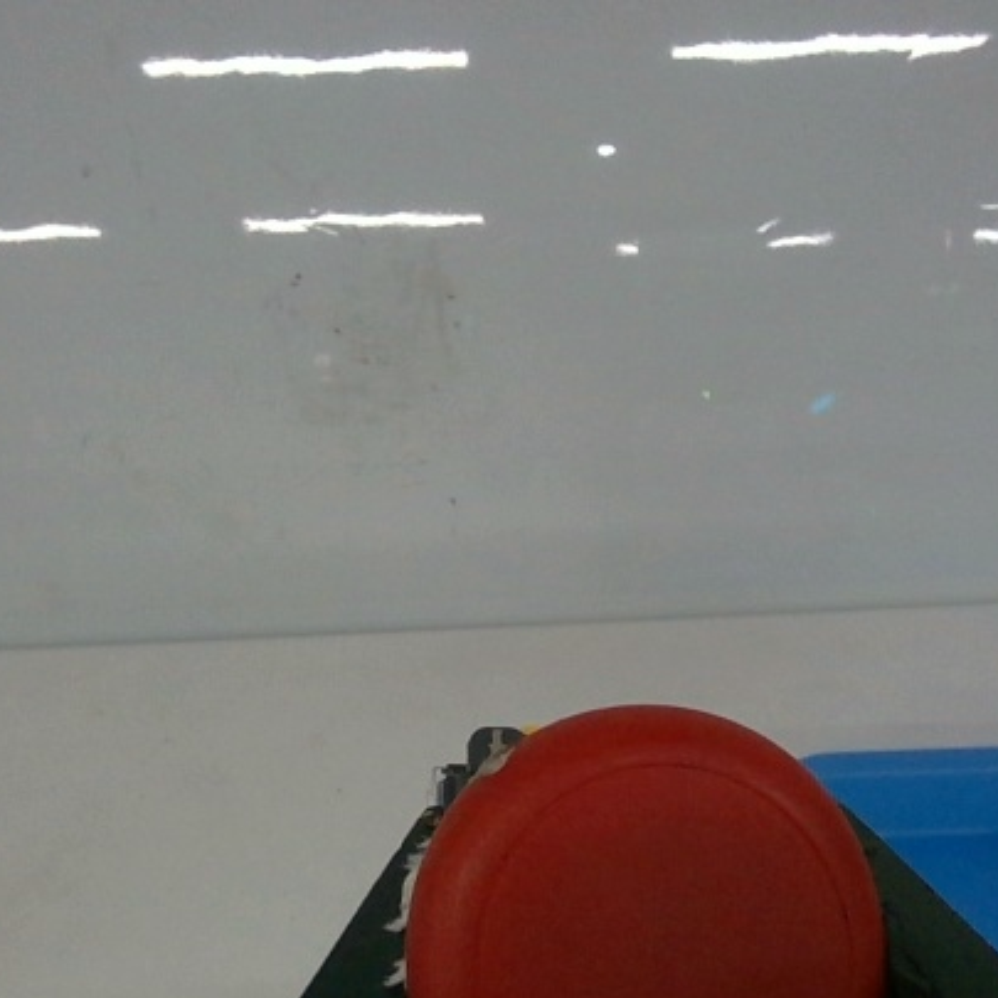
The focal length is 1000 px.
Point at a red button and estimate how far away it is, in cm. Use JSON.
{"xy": [649, 947], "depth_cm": 6.9}
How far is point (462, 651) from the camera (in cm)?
53.6
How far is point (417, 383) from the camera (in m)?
0.513
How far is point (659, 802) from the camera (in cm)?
7.1
